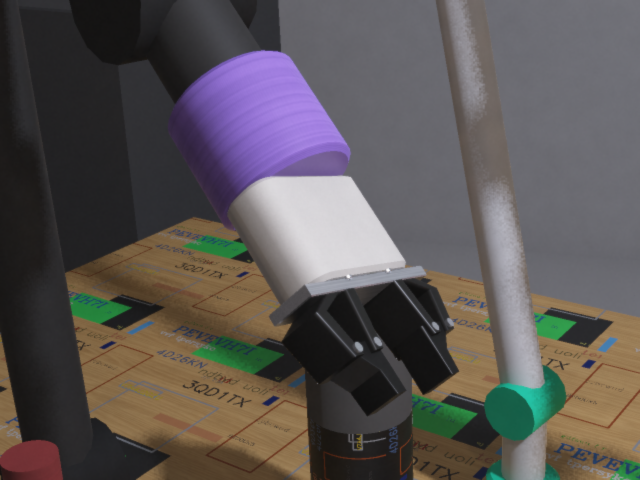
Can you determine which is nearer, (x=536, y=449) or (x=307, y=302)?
(x=307, y=302)

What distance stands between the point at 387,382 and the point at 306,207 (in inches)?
3.39

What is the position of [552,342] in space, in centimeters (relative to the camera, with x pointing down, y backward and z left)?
(12.8, -128.7, -29.1)

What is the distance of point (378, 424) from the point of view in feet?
2.680

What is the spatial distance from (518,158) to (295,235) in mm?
3308

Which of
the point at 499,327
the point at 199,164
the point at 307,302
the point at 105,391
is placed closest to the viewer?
the point at 307,302

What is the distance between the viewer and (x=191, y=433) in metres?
1.123

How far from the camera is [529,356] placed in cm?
90.8

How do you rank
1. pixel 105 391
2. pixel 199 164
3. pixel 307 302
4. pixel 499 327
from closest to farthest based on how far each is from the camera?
pixel 307 302, pixel 199 164, pixel 499 327, pixel 105 391

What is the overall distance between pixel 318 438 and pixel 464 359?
45.4cm

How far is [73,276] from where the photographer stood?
5.111 feet

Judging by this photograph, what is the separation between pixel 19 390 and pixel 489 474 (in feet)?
1.502

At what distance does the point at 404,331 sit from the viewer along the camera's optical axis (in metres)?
0.480

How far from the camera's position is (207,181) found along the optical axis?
1.555 feet

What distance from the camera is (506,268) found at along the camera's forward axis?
0.888m

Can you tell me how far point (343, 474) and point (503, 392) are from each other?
0.174 m

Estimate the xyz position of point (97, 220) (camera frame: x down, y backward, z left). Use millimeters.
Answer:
(-36, -1916, 415)

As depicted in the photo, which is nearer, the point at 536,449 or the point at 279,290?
the point at 279,290

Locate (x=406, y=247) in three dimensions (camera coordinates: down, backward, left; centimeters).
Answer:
(2.8, -385.7, -32.5)

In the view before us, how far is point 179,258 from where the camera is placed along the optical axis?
5.275 feet

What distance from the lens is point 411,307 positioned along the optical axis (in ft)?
1.559

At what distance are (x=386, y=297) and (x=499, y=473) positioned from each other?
1.776ft
